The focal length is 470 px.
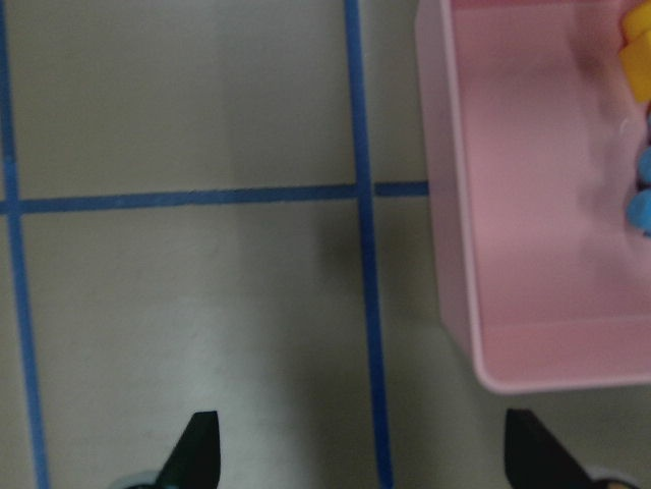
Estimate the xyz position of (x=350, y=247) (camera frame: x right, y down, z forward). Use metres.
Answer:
(0.015, 0.000, 0.328)

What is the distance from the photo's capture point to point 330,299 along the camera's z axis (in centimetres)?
33.0

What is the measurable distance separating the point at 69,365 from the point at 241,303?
12.9 cm

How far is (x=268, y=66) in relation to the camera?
32.3cm

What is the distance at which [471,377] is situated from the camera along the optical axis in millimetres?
332

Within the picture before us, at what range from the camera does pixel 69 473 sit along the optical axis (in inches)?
13.21

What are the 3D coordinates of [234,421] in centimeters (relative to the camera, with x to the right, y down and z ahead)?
(-6.6, 12.3, 33.3)

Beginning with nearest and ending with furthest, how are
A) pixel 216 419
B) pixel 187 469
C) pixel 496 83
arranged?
pixel 187 469, pixel 216 419, pixel 496 83

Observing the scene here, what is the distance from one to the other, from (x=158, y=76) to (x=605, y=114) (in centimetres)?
30.8

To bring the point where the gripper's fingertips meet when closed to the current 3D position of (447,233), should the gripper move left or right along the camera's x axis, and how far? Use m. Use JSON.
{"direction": "right", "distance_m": 0.057}

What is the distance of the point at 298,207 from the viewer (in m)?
0.327

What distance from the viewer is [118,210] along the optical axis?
0.327 m

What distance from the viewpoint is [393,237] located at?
0.328 m

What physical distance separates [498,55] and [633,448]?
292mm

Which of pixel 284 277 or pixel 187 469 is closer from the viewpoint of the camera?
pixel 187 469

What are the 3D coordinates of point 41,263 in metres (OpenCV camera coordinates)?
(-0.200, 0.012, 0.328)

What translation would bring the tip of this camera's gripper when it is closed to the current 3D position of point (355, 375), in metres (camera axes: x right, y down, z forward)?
(0.007, 0.033, 0.172)

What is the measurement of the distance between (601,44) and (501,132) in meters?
0.091

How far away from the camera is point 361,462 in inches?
13.18

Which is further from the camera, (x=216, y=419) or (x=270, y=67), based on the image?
(x=270, y=67)

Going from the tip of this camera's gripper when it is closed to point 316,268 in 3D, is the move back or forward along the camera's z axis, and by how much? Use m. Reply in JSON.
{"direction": "forward", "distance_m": 0.168}

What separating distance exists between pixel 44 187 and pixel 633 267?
41.2 centimetres

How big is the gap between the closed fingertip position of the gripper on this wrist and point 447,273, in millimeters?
147

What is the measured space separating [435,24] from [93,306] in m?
0.286

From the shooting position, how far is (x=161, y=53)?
32.3cm

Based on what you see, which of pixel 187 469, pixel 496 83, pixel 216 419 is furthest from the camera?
pixel 496 83

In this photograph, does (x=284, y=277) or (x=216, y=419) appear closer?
(x=216, y=419)
